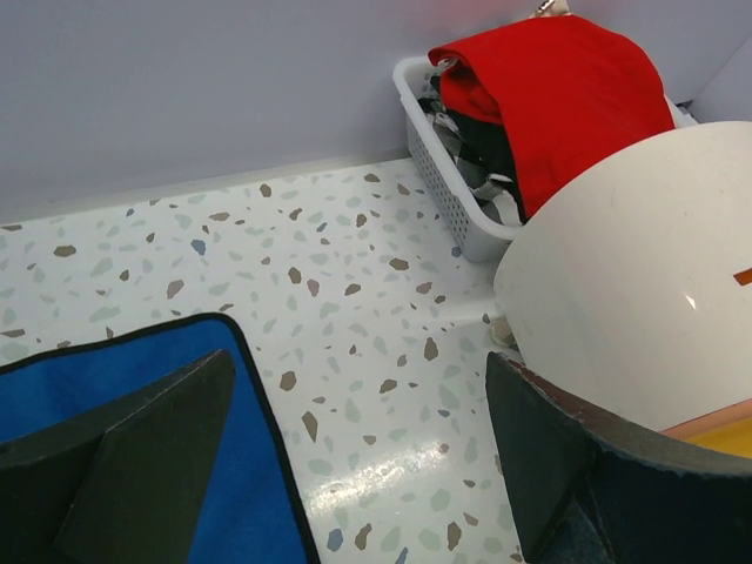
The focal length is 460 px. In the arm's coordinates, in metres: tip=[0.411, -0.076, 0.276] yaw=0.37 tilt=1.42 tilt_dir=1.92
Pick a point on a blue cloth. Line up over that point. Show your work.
Blue cloth: at (247, 523)
Spot straight below the gripper: (322, 494)
Error right in the picture ≈ -0.055 m
Error up in the picture ≈ -0.021 m
Picture right, in the arm's axes = (cos(yaw), sin(yaw)) = (cos(0.37), sin(0.37)) = (0.932, 0.362)
Picture up, in the arm's axes = (-sin(yaw), cos(yaw)) = (-0.362, 0.932)
Move = error right * picture right + error up * picture up = -0.055 * (0.932, 0.362) + (-0.021) * (-0.362, 0.932) = (-0.044, -0.039) m
New position = tip + move = (0.411, -0.076) + (-0.044, -0.039) = (0.367, -0.115) m
Distance to move = sqrt((-0.044)^2 + (-0.039)^2) = 0.059 m
Lined up to begin with (within 0.02 m)? 0.059 >= 0.02, so no
